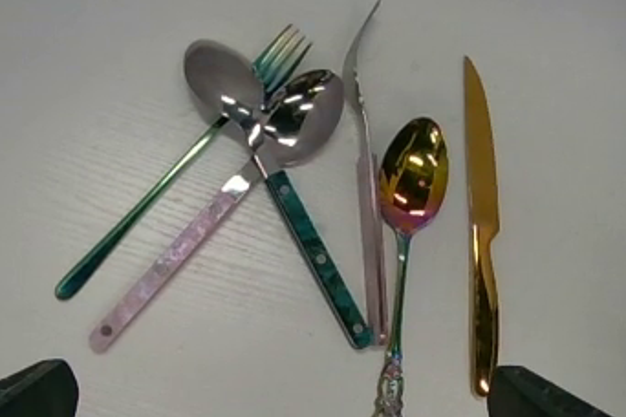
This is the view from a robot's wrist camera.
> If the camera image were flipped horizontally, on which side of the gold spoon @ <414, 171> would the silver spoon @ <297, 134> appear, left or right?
right
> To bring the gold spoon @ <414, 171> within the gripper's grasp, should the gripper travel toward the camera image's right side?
yes
